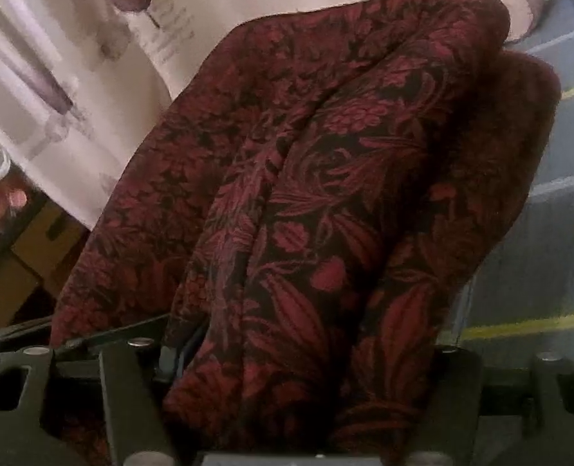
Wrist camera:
Which is the far one, the spot at x=435, y=443 or the spot at x=69, y=129?
the spot at x=69, y=129
the depth at the spot at x=497, y=310? (Unit: cm)
25.1 cm
How far is the spot at x=203, y=6 from me, looking through this camera? (Unit: cm)
67.7 cm
How far is the spot at x=26, y=286 from where the picture was taken? (Unit: cm)
122.4 cm
